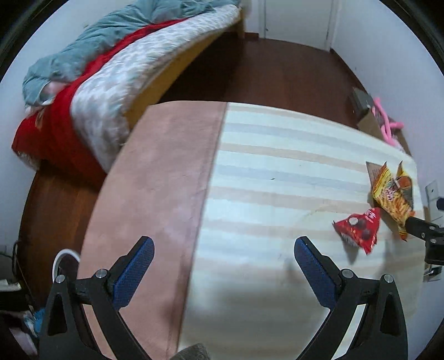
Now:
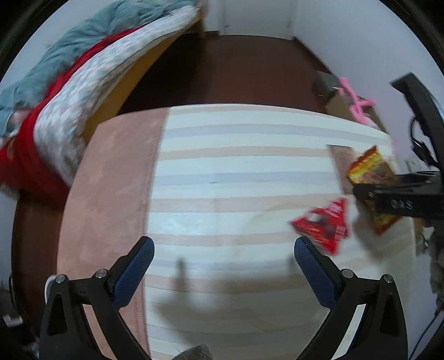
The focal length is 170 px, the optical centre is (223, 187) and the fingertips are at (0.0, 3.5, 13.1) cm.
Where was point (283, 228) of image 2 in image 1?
[328, 227]
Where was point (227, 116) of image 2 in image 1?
[283, 120]
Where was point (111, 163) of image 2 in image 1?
[165, 145]
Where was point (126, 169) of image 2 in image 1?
[183, 153]
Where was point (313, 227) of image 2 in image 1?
[352, 229]
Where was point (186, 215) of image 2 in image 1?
[244, 205]
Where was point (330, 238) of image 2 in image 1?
[367, 240]
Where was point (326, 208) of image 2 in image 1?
[363, 214]
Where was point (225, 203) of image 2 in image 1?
[280, 199]
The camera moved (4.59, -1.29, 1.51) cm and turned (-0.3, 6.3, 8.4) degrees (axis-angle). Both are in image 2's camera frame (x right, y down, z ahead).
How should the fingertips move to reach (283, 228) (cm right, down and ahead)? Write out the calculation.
In image 1: (328, 227)
Lens distortion: too large to triangulate
Depth by eye ≈ 16.5 cm
Right of the camera ≈ 6.2 cm
Down from the camera ≈ 4.2 cm
From the fingertips = (right, down, depth) - fingertips = (6.2, 4.2, 16.5) - (0.0, 3.5, 13.1) = (6.2, 0.7, 3.4) cm
If I closed now, would that point be between the fingertips? no
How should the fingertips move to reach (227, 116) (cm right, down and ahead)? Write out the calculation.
In image 1: (283, 120)
Lens distortion: too large to triangulate
Depth by eye ≈ 23.0 cm
Right of the camera ≈ 0.6 cm
Down from the camera ≈ -10.3 cm
From the fingertips = (right, down, depth) - fingertips = (0.6, -10.3, 23.0) - (0.0, 3.5, 13.1) = (0.6, -13.8, 9.9) cm
If I closed now, would that point be between the fingertips? no
